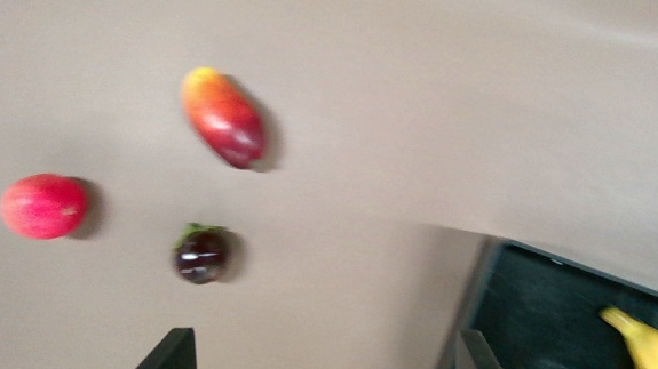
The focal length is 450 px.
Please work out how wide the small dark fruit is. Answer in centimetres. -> 5.7
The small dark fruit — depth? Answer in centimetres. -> 47.0
